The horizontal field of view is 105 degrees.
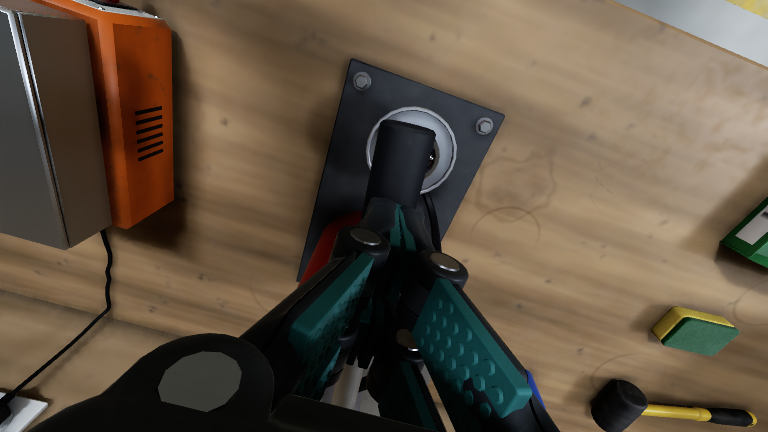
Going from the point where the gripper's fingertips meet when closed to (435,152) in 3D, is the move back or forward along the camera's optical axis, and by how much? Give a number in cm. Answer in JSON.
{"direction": "forward", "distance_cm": 20.4}

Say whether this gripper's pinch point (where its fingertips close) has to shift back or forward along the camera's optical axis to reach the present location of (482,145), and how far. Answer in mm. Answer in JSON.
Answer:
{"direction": "forward", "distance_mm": 260}

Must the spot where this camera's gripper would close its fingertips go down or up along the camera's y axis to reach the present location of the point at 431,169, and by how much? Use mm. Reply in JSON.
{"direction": "up", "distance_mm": 75}

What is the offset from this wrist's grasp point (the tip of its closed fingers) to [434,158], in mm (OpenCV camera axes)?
(59, -87, 210)

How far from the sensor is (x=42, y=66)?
0.24 metres

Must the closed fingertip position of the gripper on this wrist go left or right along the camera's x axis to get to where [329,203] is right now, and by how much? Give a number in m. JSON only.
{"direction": "left", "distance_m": 0.078}

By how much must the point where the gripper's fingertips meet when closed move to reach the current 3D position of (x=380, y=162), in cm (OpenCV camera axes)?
(0.0, -4.5, 0.5)

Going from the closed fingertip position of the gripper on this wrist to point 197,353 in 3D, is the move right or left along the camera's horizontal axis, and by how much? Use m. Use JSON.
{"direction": "left", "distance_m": 0.020}

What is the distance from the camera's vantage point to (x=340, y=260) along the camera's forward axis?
0.08 metres

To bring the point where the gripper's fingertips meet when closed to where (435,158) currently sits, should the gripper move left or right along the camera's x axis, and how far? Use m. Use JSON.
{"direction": "right", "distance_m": 0.059}

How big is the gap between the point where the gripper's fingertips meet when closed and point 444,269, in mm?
48

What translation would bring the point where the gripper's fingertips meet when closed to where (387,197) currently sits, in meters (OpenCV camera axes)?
(0.004, -0.030, 0.007)

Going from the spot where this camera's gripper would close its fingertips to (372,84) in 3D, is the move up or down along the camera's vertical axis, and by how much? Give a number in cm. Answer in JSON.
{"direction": "up", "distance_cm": 18.0}

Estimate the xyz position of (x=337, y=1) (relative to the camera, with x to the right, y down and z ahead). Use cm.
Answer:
(-5.1, -23.6, 33.0)

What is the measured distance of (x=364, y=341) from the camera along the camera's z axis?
0.346ft

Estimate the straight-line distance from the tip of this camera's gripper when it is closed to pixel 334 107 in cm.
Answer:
30.8

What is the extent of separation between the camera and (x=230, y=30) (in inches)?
13.75

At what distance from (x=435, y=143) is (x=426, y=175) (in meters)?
0.04
